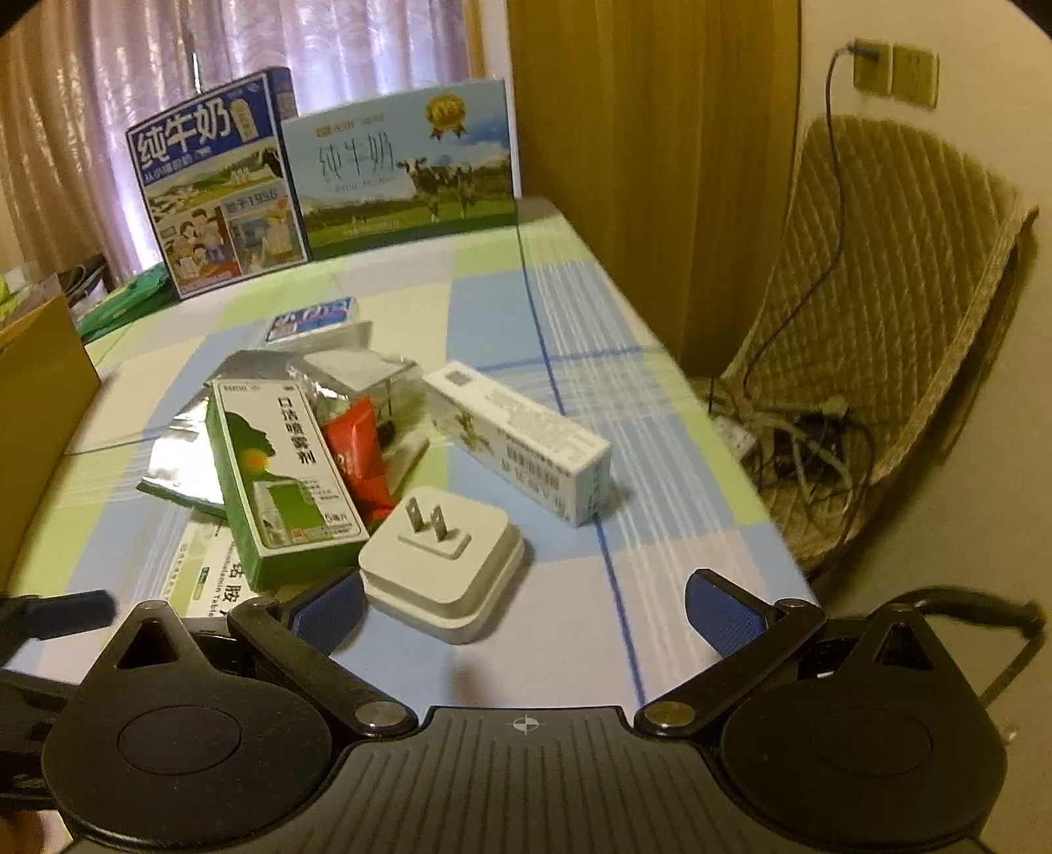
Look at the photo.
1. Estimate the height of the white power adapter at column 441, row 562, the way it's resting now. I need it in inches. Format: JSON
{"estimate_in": 1.7}
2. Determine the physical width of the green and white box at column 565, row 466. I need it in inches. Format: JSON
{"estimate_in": 1.8}
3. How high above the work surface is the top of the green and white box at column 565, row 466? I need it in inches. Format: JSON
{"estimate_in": 1.5}
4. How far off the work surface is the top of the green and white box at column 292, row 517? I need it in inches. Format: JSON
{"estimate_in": 3.0}
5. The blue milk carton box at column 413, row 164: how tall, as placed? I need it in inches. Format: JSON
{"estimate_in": 7.4}
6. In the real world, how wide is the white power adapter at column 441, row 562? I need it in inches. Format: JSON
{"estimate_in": 2.5}
